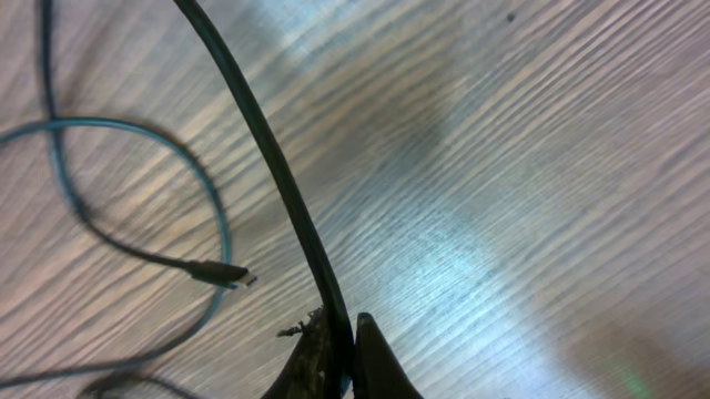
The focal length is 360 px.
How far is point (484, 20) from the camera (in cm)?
15.7
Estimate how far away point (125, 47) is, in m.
0.156
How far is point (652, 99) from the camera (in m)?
0.172
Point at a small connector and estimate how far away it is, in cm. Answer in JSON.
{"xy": [223, 275], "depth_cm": 19.9}
